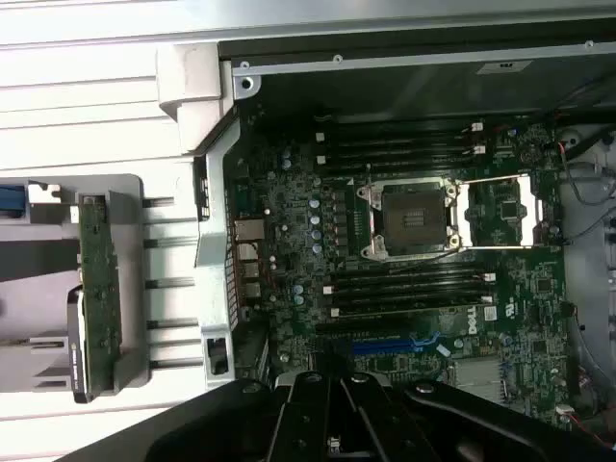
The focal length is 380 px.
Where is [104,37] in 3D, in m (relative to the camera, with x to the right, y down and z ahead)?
(-0.198, -0.194, 0.366)

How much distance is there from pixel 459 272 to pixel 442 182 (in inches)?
3.38

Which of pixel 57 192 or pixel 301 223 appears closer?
pixel 57 192

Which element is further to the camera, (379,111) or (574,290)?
(574,290)

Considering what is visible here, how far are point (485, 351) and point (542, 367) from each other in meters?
0.059

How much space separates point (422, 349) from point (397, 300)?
1.98 inches

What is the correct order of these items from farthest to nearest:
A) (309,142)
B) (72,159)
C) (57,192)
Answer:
(72,159) > (309,142) > (57,192)

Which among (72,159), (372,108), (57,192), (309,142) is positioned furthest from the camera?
(72,159)

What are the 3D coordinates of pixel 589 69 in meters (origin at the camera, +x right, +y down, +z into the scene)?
(0.175, -0.103, 0.232)

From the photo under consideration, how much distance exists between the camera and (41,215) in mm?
336

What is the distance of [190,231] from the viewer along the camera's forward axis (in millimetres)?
370

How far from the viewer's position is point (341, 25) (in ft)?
1.206

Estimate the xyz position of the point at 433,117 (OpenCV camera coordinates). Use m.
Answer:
(0.115, -0.107, 0.342)

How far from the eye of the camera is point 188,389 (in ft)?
1.222

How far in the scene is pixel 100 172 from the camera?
1.208ft

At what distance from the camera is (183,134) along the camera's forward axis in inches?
8.11

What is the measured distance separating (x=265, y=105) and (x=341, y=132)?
0.299 feet

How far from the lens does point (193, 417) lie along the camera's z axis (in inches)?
3.53

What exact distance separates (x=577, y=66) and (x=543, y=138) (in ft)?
0.472

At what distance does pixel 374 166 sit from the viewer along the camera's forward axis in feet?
1.149

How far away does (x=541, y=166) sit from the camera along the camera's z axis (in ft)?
1.161

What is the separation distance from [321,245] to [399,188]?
0.295ft
